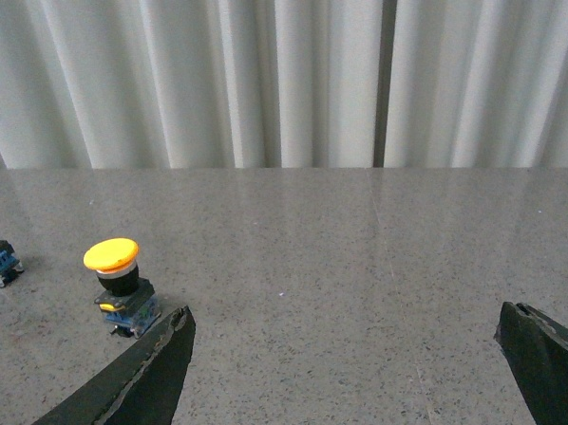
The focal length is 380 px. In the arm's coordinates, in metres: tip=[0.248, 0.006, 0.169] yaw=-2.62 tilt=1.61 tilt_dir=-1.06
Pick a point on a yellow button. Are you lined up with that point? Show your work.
Yellow button: pixel (108, 256)
Going straight down, the gripper lands: below the picture
Error right in the picture ≈ -0.157 m
Error up in the picture ≈ 0.164 m
Picture right, in the arm's axes = (cos(yaw), sin(yaw)) = (cos(-2.62), sin(-2.62)) = (-0.867, -0.498)
Picture up, in the arm's axes = (-sin(yaw), cos(yaw)) = (0.498, -0.867)
Move = error right * picture right + error up * picture up = -0.157 * (-0.867, -0.498) + 0.164 * (0.498, -0.867) = (0.218, -0.064) m
New position = tip + move = (0.248, 0.006) + (0.218, -0.064) = (0.466, -0.058) m
Length of the move = sqrt(0.218^2 + (-0.064)^2) = 0.227 m
Lined up (within 0.02 m)? 0.227 >= 0.02, so no
